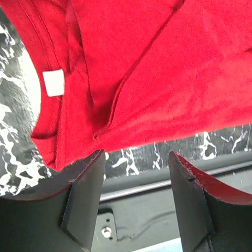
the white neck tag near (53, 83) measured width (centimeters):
2.0
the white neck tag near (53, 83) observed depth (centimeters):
21.8
